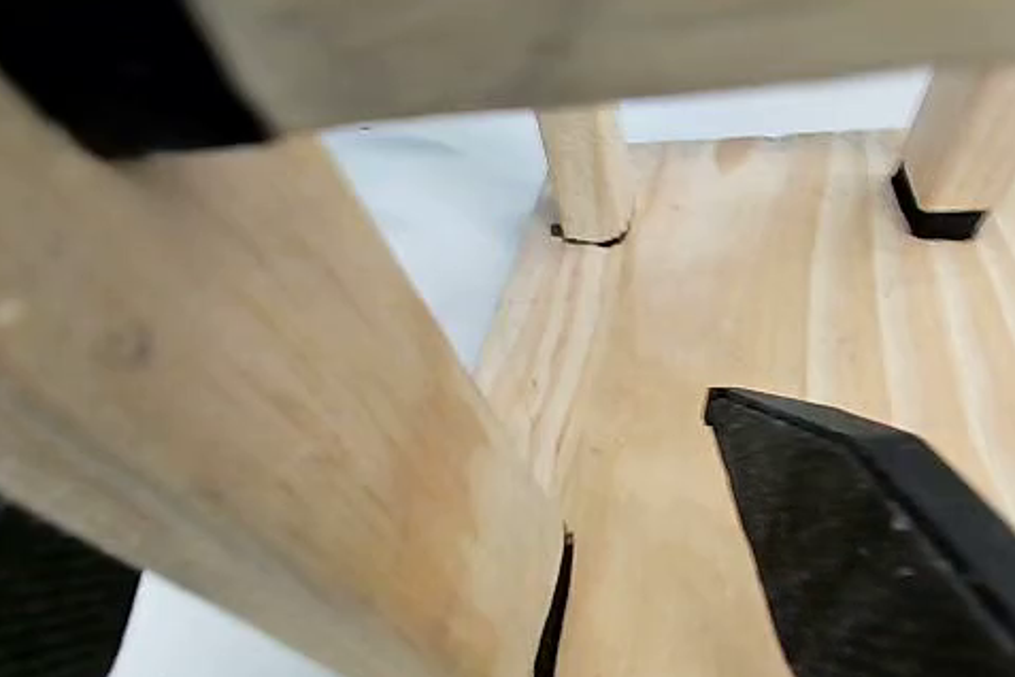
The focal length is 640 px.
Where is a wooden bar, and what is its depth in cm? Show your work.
Position in the image: (581, 141)
Endpoints: (550, 181), (629, 165)
Size in the image = √((629 - 550)² + (181 - 165)²) = 81 px
Real size ≈ 2.5 cm
Depth = focal length × real size / size in the image = 640 × 2.5 / 81 = 19.8 cm
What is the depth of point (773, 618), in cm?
7.8
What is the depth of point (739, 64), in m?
0.05
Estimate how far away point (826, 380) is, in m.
0.14
